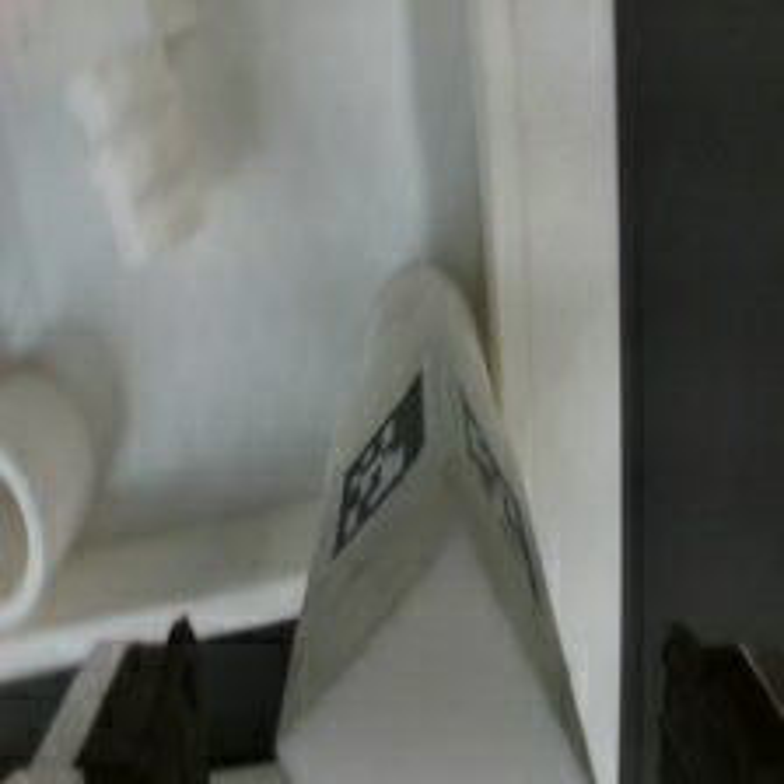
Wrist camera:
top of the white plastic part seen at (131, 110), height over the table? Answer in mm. 28
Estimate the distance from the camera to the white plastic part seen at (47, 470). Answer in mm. 148
